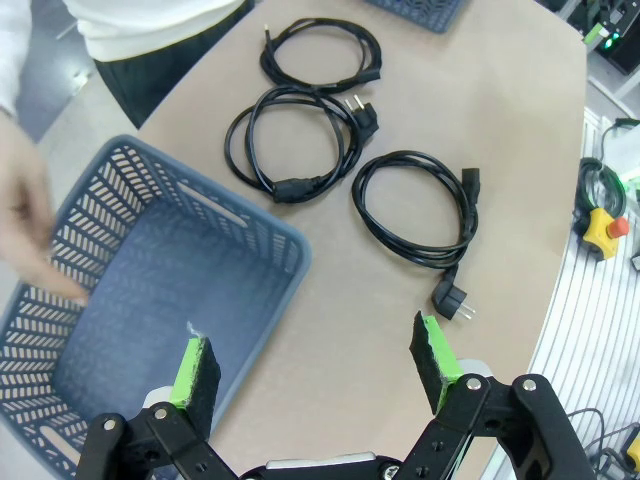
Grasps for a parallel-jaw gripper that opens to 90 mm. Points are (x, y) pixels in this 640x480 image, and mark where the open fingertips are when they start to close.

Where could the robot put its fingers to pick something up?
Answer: [[412, 275], [426, 240]]

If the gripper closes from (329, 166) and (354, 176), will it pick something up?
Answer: Yes

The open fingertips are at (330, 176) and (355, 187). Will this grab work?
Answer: No

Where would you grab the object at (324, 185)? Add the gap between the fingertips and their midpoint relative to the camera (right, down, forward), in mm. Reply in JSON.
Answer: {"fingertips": [[328, 153], [369, 157]], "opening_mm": 50, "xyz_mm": [34, -112, 440]}

